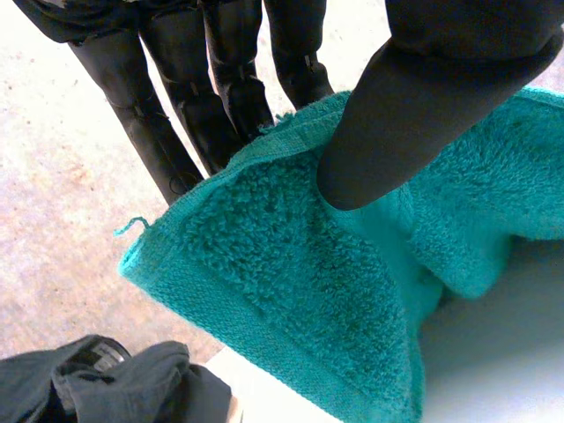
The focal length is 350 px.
nearer the camera? the surface at (92, 354) or the surface at (27, 328)
Answer: the surface at (92, 354)
ok so the surface at (13, 153) and the surface at (134, 410), which one is further away from the camera in this shot
Answer: The surface at (13, 153) is the more distant one.
Distance of the surface at (51, 239) from the lens?
Answer: It's roughly 22.8in from the lens.
Depth reading at the surface at (40, 66)?
Answer: About 23.0in from the camera.
Is distance camera to the surface at (4, 167) smaller than 30in?
Answer: yes
Tell me the distance between the surface at (134, 410) and the surface at (40, 66).
Answer: Somewhere around 23.3in.
